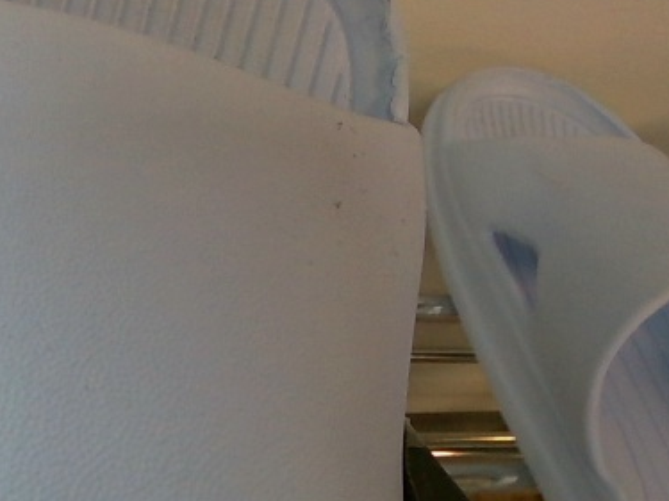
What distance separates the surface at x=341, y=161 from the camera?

It's roughly 81 millimeters from the lens.

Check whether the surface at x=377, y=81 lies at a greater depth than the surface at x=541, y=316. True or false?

False

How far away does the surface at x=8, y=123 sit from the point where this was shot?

Around 68 millimeters.

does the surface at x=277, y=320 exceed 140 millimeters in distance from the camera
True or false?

False

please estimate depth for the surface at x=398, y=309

80 millimeters, roughly.

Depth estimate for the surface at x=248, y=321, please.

Maybe 68 millimeters.

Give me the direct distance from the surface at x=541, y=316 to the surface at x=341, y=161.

Somewhere around 137 millimeters.

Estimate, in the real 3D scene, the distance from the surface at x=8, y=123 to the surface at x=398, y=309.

Roughly 45 millimeters in a straight line.

